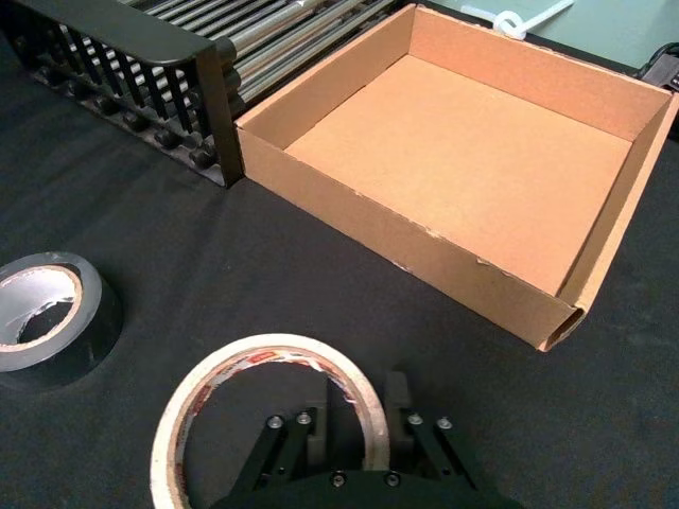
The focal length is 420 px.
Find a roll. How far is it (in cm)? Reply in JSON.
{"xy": [48, 350], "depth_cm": 16.8}
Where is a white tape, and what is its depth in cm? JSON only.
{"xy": [256, 350], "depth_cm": 19.0}
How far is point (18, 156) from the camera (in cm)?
27.3
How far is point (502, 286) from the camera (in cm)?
18.7
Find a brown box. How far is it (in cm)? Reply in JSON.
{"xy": [484, 158], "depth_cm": 28.0}
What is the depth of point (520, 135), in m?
0.296
